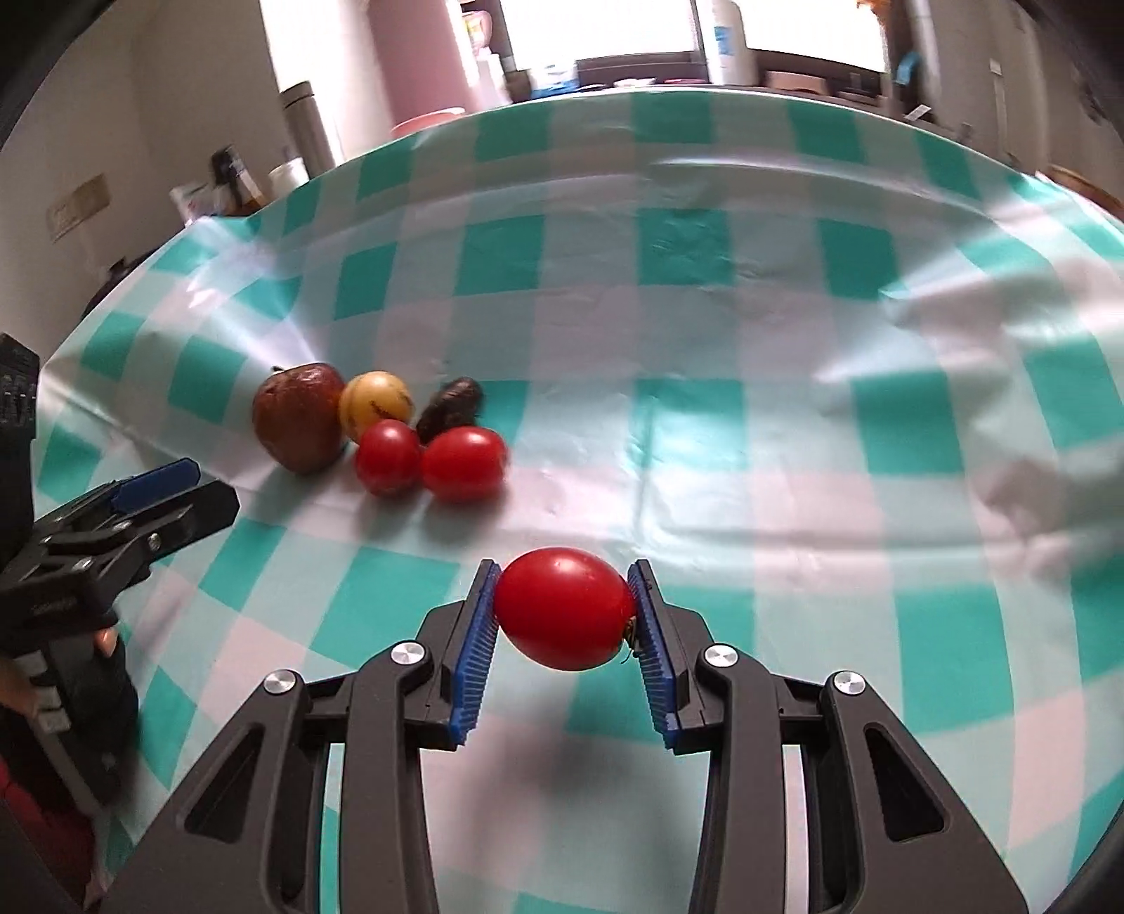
If a gripper meant to grasp the rightmost of the red tomato @ [563, 607] or the brownish-red round fruit @ [298, 429] in the image slipped onto the other one, which did it end up grasping?

the brownish-red round fruit

From the camera's view, which of left or right makes the statement 'the brownish-red round fruit @ [298, 429] lies to the ___ of the red tomato @ [563, 607]' true?

left

